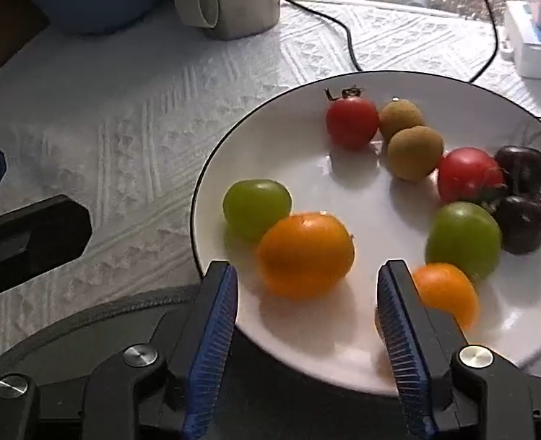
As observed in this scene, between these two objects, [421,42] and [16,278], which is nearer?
[16,278]

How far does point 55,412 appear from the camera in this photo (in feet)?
0.235

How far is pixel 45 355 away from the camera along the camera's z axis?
18.6 cm

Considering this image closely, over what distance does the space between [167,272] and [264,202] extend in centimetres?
6.3

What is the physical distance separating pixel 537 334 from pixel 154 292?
16.1 cm

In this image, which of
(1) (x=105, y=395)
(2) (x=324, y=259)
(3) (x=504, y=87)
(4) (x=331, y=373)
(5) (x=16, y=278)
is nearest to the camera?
(1) (x=105, y=395)

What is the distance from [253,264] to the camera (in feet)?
0.616

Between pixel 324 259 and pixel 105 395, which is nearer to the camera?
pixel 105 395

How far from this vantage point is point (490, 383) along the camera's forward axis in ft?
0.233

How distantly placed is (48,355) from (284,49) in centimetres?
25.5

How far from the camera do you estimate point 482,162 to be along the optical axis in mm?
177

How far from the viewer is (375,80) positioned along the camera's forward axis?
232 millimetres

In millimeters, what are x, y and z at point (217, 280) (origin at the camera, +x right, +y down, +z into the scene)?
(-13, 16, 112)

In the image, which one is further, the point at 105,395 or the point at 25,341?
the point at 25,341

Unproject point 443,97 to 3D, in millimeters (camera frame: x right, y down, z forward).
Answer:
(94, -65, 223)

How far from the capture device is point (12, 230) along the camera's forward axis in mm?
102

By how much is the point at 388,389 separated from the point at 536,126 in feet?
0.496

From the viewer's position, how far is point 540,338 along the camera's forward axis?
130 millimetres

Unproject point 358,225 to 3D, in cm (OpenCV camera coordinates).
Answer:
(4.0, 0.3, 20.2)

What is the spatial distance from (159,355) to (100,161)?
205 millimetres

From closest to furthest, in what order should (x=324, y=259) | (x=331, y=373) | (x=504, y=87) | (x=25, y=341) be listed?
(x=331, y=373) < (x=324, y=259) < (x=25, y=341) < (x=504, y=87)

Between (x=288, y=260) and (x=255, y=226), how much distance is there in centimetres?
2.6

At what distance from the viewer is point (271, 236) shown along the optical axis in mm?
169
